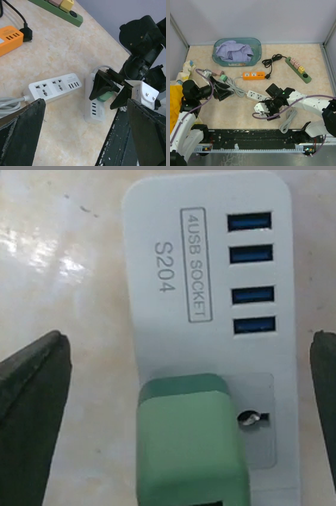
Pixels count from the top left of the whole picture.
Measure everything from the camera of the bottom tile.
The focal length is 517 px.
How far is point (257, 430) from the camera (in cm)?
16.2
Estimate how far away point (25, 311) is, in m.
0.182
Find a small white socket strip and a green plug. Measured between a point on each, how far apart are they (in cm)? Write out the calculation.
Small white socket strip: pixel (209, 263), depth ≈ 14.7 cm
Green plug: pixel (193, 472), depth ≈ 11.4 cm
Gap in the image plane ≈ 4.7 cm
Depth gap = 14.7 − 11.4 = 3.3 cm
Total distance = √(gap in the image plane² + depth gap²) = √(4.7² + 3.3²) = 5.7 cm
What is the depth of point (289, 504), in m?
0.170
